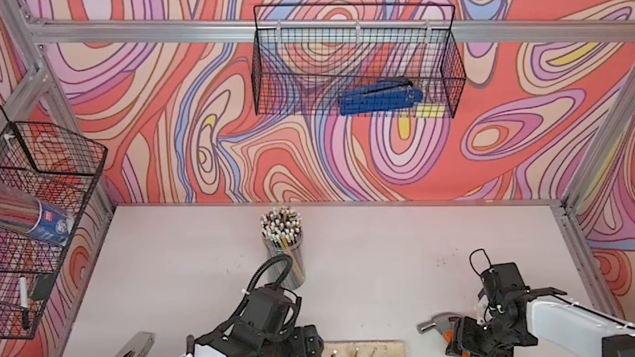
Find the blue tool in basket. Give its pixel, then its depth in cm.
(366, 98), 83.4 cm
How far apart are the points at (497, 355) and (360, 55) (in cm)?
63.6
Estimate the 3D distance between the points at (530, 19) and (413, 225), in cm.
51.8
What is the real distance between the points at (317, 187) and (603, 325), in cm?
79.3
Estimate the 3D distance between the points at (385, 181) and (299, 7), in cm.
46.9
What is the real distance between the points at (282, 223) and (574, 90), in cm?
68.6
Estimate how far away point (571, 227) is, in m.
1.226
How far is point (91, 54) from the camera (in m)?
0.955
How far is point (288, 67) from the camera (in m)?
0.998
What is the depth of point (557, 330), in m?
0.637
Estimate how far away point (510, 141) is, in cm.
114.3
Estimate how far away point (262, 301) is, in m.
0.695
